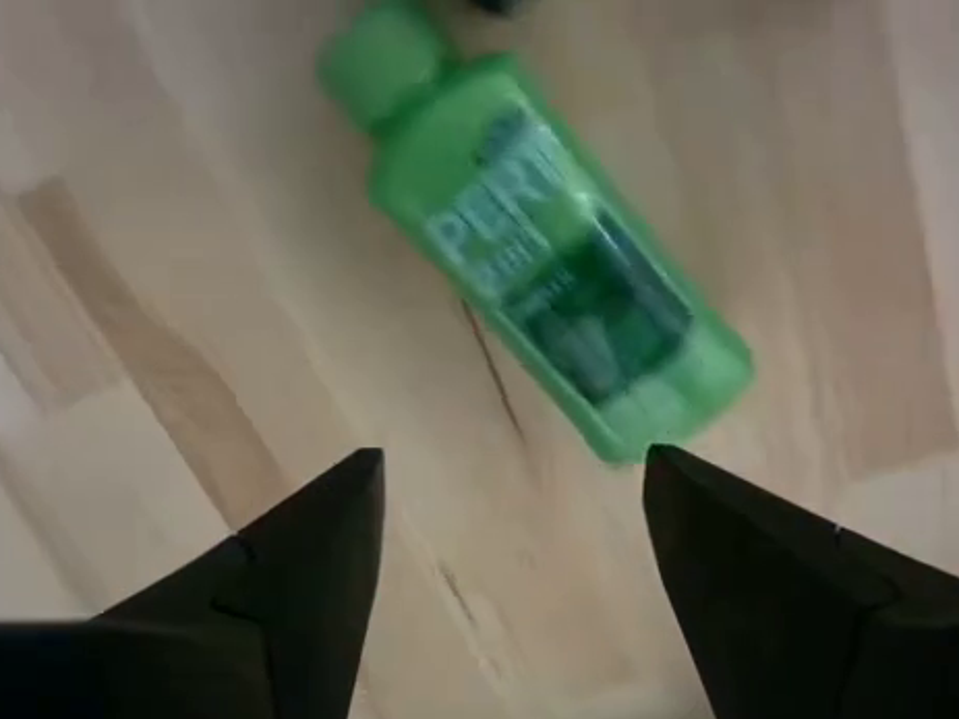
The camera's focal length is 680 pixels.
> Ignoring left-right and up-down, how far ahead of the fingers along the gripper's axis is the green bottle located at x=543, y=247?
21 mm along the approach axis.
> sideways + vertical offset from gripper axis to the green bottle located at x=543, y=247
The gripper should go 3 mm right and 34 mm up.
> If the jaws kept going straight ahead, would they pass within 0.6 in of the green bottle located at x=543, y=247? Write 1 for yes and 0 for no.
0
